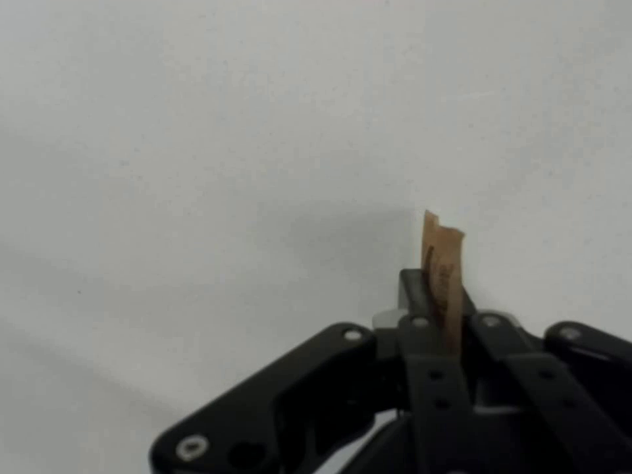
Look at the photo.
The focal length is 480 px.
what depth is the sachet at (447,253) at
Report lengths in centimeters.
14 cm
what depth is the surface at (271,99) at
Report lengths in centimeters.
18 cm
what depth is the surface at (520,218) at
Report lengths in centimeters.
17 cm
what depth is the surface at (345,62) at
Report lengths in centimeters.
17 cm
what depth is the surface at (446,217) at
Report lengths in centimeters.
17 cm
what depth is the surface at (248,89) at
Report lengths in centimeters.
18 cm
